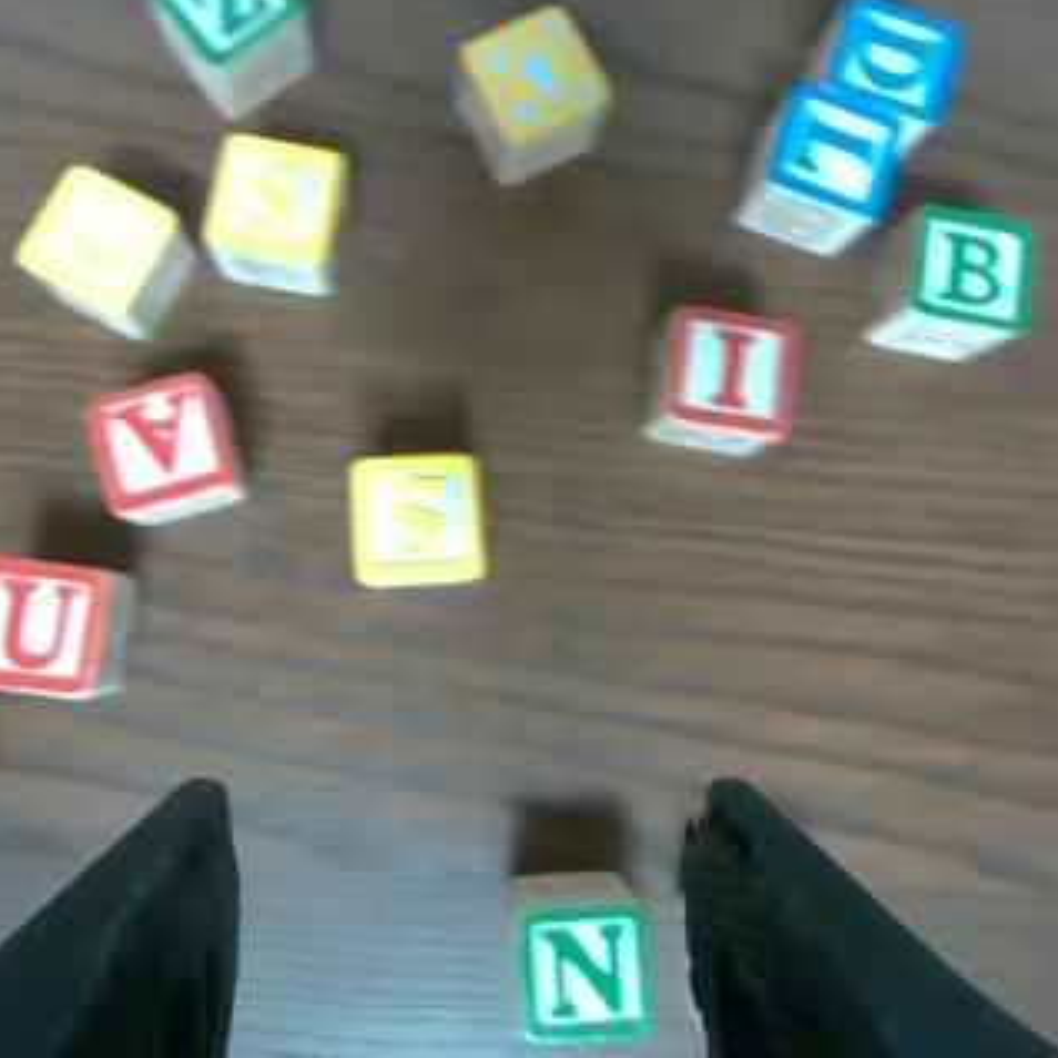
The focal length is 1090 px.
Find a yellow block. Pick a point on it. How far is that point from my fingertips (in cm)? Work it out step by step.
Where the fingertips would meet: at (443, 843), depth ~ 9.5 cm
Yellow block: at (414, 490), depth ~ 26.1 cm
Ahead = object depth - fingertip depth = 26.1 - 9.5 = 16.6 cm
Right of the fingertips ~ -0.9 cm
Down from the fingertips ~ -2.6 cm
Total distance = sqrt(ahead**2 + right**2 + down**2) = sqrt(16.6**2 + (-0.9)**2 + (-2.6)**2) = 16.8 cm
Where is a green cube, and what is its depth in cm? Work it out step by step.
Pixel: (959, 274)
Opposite edges: (880, 269), (1030, 299)
Span in the image = sqrt((1030 - 880)**2 + (299 - 269)**2) = 153 px
Actual span ~ 3.7 cm
Depth = focal length * actual span / span in the image = 1090 * 3.7 / 153 = 26.4 cm
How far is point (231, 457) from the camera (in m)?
0.266
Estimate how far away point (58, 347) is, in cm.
29.3
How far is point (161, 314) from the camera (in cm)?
29.5
